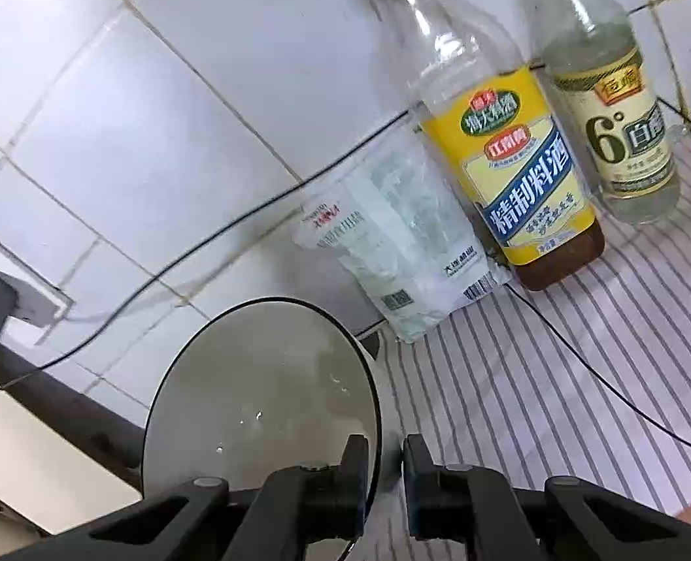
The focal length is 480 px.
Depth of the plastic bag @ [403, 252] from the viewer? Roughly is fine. 34 cm
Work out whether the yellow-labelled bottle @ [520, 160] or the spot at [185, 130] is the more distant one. The spot at [185, 130]
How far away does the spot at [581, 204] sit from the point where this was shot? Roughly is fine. 29 cm
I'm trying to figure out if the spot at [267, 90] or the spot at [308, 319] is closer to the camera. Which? The spot at [308, 319]
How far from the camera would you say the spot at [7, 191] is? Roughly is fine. 31 cm
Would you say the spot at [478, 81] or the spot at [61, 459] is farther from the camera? The spot at [61, 459]
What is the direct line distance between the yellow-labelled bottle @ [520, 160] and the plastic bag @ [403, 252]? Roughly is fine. 11 cm
